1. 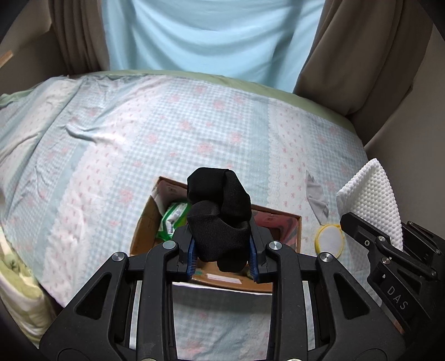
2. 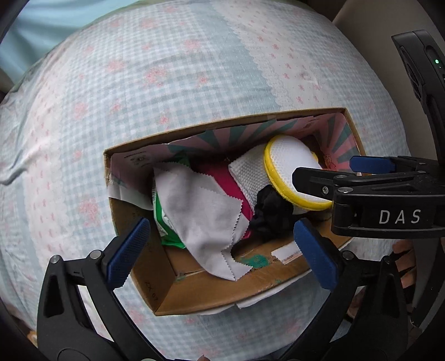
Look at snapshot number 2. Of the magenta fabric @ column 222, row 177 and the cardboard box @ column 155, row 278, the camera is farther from the magenta fabric.
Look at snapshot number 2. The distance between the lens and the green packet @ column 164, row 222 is 0.174 metres.
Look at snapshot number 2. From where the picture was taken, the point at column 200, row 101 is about 0.267 metres away.
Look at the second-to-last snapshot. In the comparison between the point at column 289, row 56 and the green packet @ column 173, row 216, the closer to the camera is the green packet @ column 173, row 216.
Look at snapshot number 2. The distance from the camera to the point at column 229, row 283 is 0.154 metres.
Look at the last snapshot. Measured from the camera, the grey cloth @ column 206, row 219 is 0.183 metres away.
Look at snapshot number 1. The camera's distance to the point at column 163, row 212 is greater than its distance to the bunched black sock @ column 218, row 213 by 0.269 metres.
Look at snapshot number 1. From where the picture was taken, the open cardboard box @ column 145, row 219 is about 0.296 metres away.
